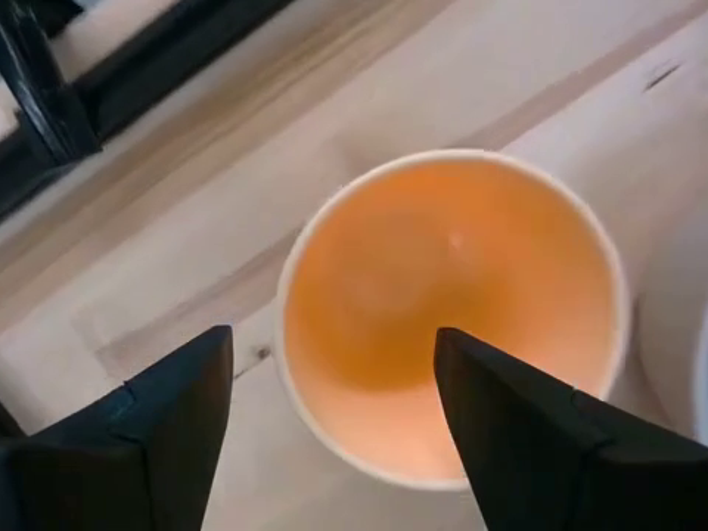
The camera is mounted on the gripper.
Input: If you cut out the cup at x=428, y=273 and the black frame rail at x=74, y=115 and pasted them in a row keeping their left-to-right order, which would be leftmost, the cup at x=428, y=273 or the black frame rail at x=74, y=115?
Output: The black frame rail
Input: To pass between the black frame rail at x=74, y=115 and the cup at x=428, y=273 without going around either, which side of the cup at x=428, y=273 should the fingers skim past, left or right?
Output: Left
